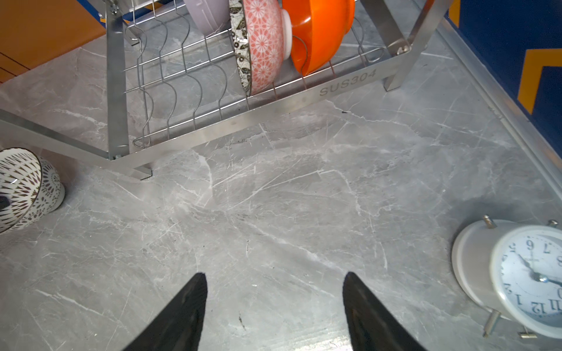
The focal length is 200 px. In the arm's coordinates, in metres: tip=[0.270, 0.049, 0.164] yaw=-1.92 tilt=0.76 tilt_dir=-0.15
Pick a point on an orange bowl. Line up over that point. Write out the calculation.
Orange bowl: at (319, 31)
Spot straight below the gripper: (299, 252)
Gap right in the image: about 0.030 m
Gap up in the image: about 0.197 m
Image right, in the arm's axes = (cos(yaw), sin(yaw)) = (cos(-1.92), sin(-1.92)) = (-0.342, -0.940)
Image up, in the arm's axes = (-sin(yaw), cos(yaw)) = (0.940, -0.342)
Move = gap right * image right + gap up * image up = 0.030 * (-0.342, -0.940) + 0.197 * (0.940, -0.342) = (0.175, -0.096) m
Goal = tip + move = (0.270, 0.049) + (0.175, -0.096) = (0.445, -0.047) m
Distance to move = sqrt(0.175^2 + (-0.096)^2) = 0.200 m
Lined up to begin with (within 0.02 m)? 0.200 >= 0.02, so no
